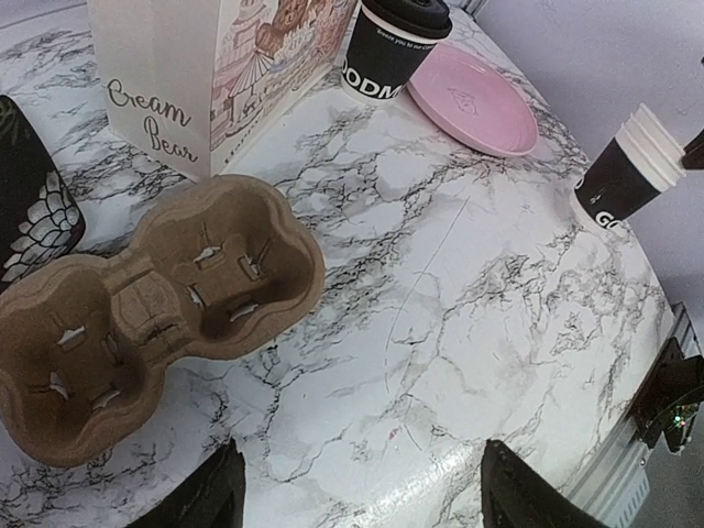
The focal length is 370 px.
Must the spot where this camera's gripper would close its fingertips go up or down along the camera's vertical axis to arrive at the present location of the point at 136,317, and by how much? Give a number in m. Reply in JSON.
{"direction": "up", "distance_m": 0.029}

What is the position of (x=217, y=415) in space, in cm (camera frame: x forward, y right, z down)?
(20.4, -8.6, 8.7)

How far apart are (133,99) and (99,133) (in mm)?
68

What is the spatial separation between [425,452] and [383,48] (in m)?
0.331

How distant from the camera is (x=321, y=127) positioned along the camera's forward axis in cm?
32.4

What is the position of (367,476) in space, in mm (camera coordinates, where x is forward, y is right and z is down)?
(219, 6, 135)

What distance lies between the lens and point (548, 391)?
0.975ft

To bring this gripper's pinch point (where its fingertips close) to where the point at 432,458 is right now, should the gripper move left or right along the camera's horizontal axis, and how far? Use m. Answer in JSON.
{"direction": "right", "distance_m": 0.052}

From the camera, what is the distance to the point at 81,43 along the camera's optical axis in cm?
26.8

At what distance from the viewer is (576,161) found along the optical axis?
0.490m

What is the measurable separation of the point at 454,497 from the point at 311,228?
22.9cm

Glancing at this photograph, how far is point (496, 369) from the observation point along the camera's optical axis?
11.28 inches

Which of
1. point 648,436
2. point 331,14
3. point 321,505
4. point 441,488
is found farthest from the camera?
point 648,436

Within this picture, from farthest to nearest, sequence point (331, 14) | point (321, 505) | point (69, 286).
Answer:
point (331, 14) → point (321, 505) → point (69, 286)

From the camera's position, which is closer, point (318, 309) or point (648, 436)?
point (318, 309)

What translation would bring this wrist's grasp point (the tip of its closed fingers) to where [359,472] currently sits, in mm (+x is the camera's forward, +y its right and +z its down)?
(126, -1, 78)

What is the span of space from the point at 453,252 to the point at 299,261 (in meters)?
0.152

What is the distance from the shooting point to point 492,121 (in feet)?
1.385

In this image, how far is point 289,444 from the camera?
0.695ft

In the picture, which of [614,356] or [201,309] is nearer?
[201,309]

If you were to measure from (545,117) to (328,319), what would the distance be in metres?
0.494

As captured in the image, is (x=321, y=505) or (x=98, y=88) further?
(x=98, y=88)

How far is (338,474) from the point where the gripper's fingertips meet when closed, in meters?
0.144

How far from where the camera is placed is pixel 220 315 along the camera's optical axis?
0.226 meters

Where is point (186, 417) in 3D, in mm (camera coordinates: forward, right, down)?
(196, -104, 88)

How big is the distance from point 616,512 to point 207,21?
53.2cm

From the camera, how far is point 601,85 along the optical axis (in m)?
0.500
